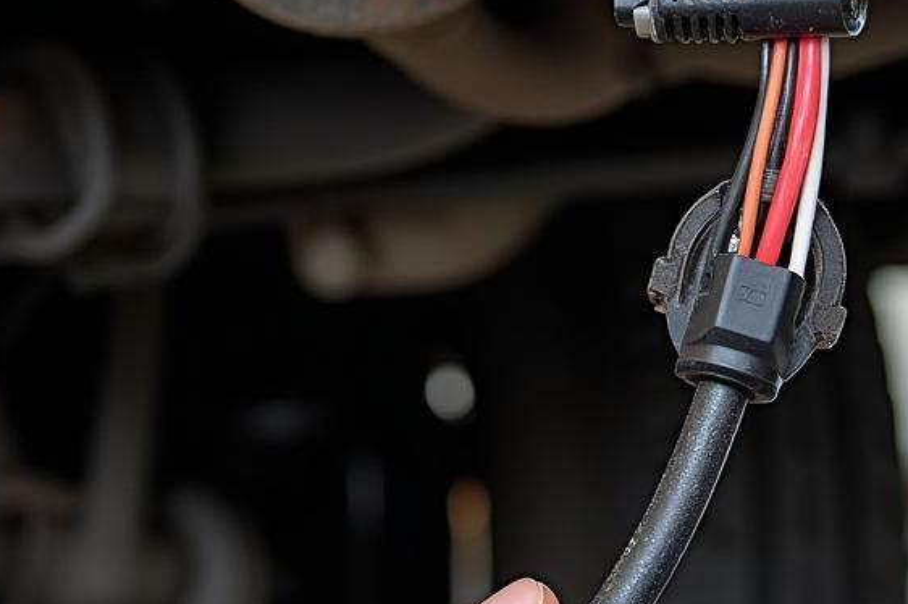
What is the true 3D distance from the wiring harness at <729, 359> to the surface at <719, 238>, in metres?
0.020 m.
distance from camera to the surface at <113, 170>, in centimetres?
68.6 cm.
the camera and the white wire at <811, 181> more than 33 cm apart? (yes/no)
Yes.
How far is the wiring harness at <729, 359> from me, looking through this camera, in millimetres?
492 mm.
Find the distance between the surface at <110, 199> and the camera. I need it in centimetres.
68.5 cm.
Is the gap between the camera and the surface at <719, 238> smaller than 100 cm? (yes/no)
Yes.
